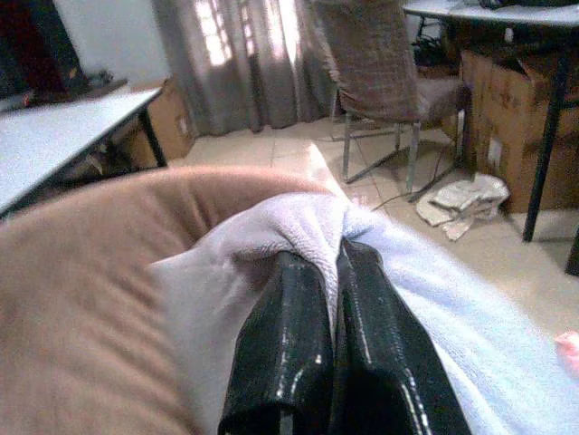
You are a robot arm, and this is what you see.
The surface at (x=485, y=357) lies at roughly 9.7 centimetres from the camera.
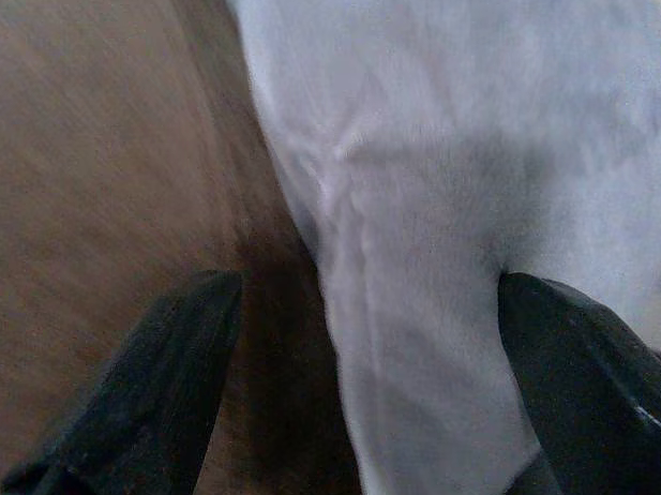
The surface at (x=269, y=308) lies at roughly 11.5 centimetres from the camera.
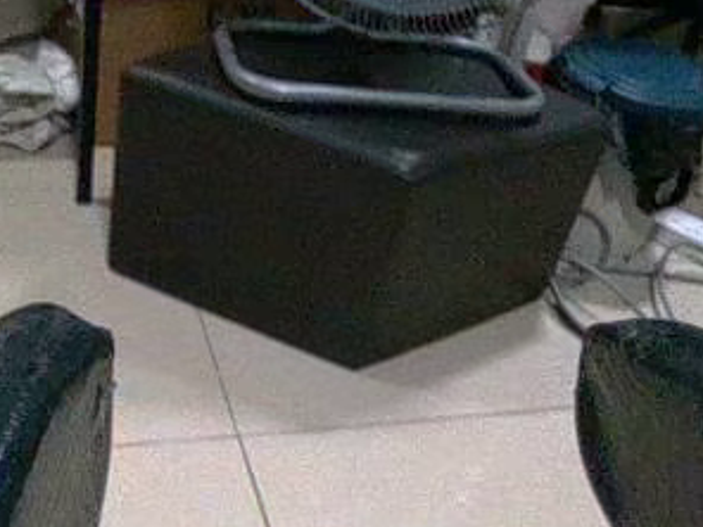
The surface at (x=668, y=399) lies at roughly 8.4 centimetres from the camera.
